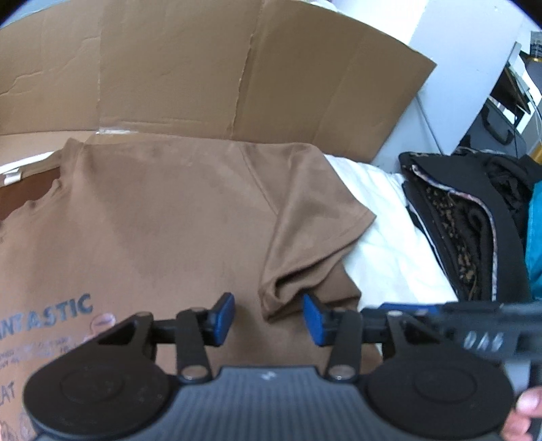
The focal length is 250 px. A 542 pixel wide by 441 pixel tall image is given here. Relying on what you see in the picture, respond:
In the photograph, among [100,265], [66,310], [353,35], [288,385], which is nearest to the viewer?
[288,385]

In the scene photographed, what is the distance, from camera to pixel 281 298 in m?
0.158

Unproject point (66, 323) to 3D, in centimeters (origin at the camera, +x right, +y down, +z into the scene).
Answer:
(-13.0, 5.9, 11.4)

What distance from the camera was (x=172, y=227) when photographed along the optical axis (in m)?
0.177

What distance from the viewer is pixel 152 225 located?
17.3 cm

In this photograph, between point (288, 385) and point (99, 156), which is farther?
point (99, 156)

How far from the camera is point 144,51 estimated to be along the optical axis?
216 millimetres

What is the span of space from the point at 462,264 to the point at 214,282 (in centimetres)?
28.1

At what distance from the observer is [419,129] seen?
1.079 feet

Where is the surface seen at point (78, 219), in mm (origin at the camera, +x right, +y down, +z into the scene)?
(-150, -11, 157)

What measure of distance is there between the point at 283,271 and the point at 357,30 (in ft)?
0.849

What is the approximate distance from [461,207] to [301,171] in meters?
0.193

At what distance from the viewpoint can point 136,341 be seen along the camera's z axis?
6.9 centimetres

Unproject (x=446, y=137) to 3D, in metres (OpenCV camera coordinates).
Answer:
(0.331, -0.175, 0.343)

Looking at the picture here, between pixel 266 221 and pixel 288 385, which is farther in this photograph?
pixel 266 221

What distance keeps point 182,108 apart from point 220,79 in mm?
64

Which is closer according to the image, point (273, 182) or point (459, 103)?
point (273, 182)

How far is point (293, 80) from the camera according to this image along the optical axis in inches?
9.81

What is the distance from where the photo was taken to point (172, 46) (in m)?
0.218

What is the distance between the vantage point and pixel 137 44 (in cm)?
20.6

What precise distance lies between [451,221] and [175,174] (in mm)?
319

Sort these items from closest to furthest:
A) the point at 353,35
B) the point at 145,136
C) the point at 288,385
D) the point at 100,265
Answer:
the point at 288,385 → the point at 100,265 → the point at 353,35 → the point at 145,136

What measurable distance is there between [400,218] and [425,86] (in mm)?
219
